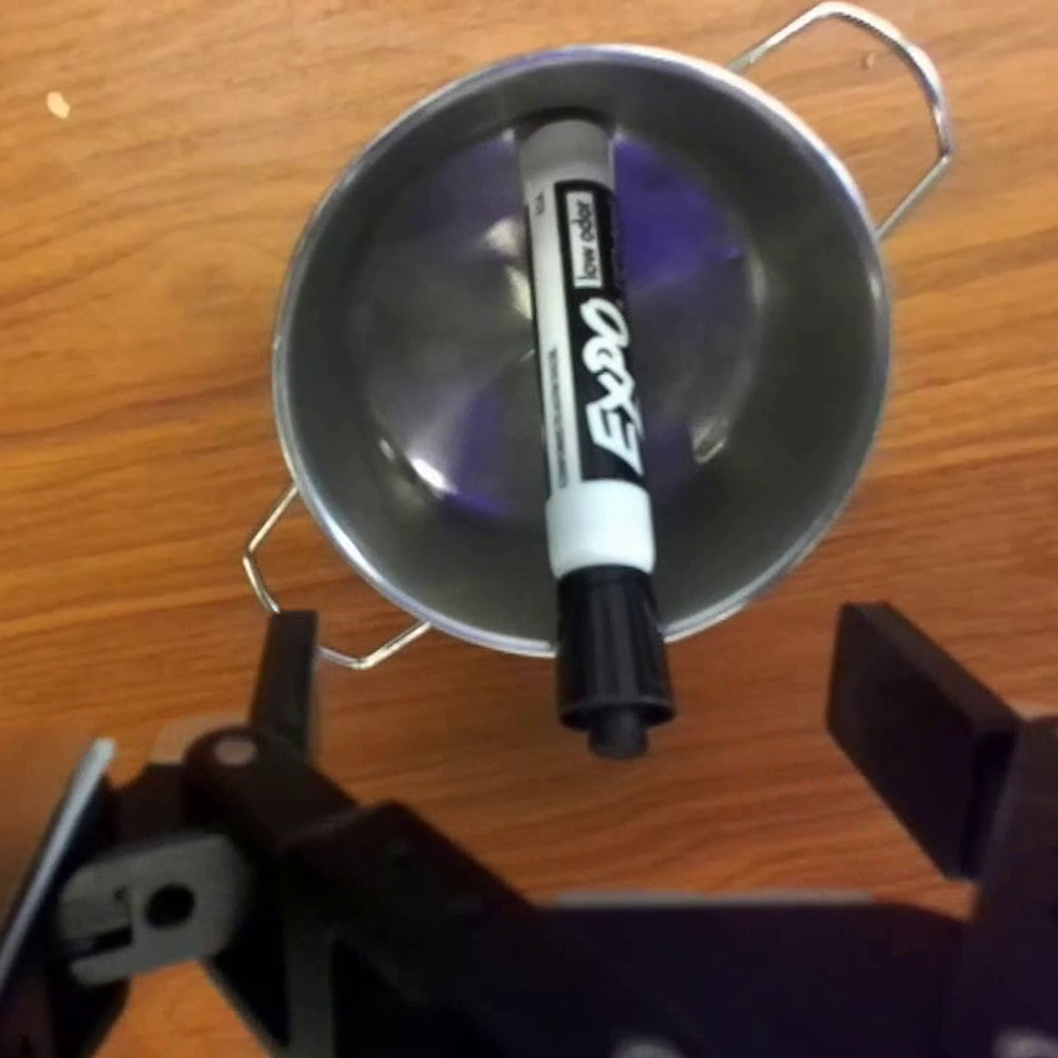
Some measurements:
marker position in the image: column 581, row 338
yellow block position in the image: Not found
